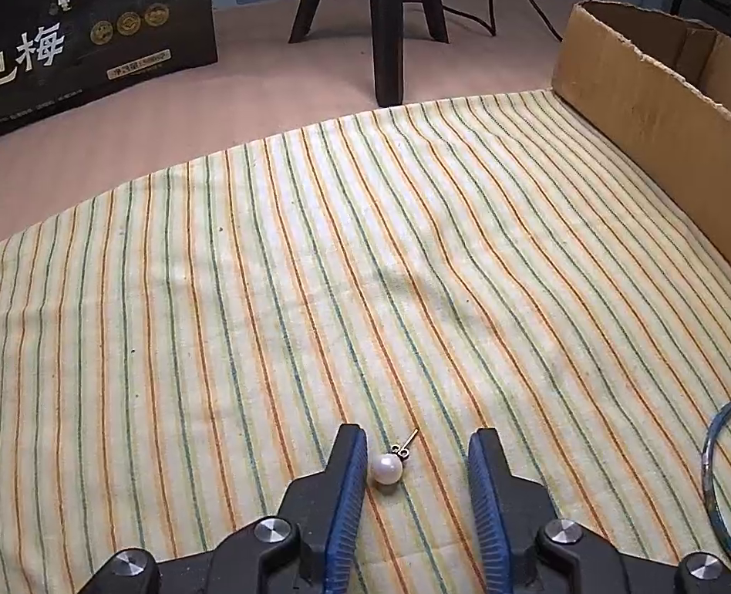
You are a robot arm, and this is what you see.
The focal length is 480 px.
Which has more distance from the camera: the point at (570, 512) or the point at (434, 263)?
point at (434, 263)
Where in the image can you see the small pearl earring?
(385, 470)
